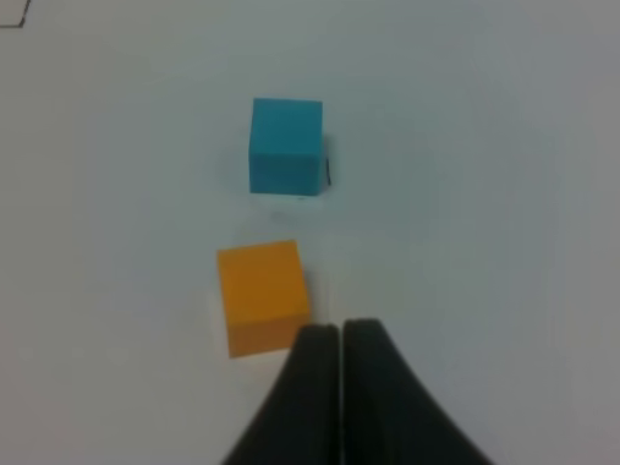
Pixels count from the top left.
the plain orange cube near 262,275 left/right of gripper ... Left
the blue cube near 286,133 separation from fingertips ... 30.3cm
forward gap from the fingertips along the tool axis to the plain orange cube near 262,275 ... 22.1cm
